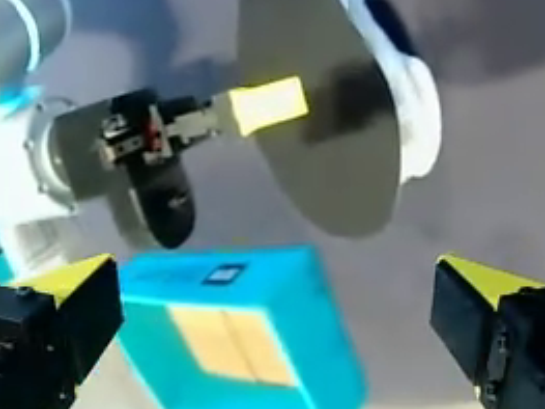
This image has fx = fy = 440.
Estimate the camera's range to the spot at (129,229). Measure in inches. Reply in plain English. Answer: Seen from the camera, the spot at (129,229) lies at a depth of 11.4 inches.
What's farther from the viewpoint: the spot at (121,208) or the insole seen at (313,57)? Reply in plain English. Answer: As for the spot at (121,208) and the insole seen at (313,57), the farther away is the spot at (121,208).
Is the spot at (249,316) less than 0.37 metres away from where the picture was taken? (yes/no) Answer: no
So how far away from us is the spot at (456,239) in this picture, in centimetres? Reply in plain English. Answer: From the viewpoint of this photo, the spot at (456,239) is 49.7 centimetres away.
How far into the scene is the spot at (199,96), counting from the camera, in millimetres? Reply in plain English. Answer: The camera sees the spot at (199,96) at a depth of 581 millimetres.
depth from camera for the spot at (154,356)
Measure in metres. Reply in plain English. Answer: From the lens, the spot at (154,356) is about 0.791 metres away.
